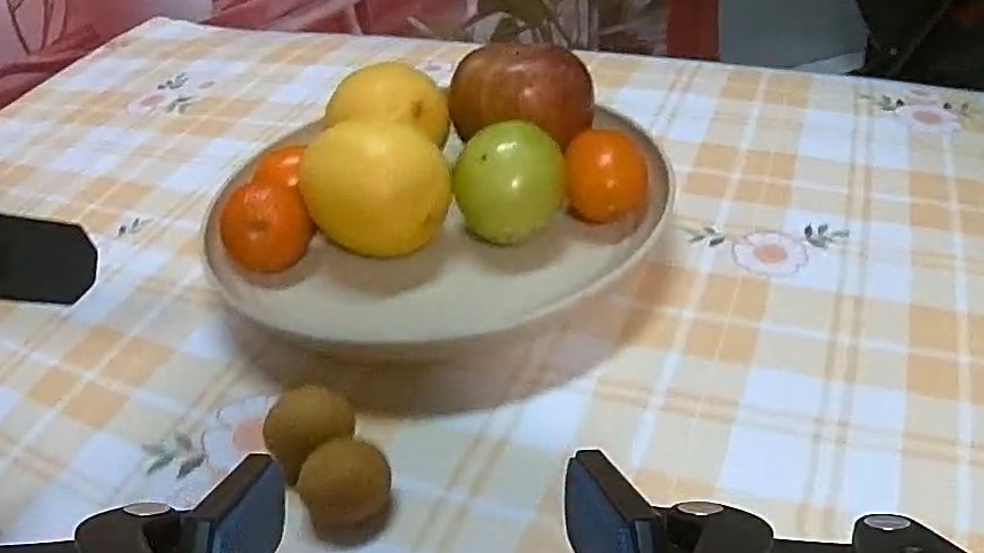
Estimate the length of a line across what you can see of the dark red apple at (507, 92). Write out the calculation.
Real size ≈ 6.5 cm
Opposite edges: (449, 87), (594, 101)
Size in pixels = √((594 - 449)² + (101 - 87)²) = 146 px
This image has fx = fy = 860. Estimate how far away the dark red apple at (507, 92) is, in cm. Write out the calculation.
Depth = focal length × real size / size in pixels = 860 × 6.5 / 146 = 38.3 cm
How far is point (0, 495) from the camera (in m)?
0.282
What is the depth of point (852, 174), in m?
0.366
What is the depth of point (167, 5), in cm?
75.7
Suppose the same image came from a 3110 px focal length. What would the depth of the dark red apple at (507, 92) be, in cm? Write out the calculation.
Depth = focal length × real size / size in pixels = 3110 × 6.5 / 146 = 138.5 cm
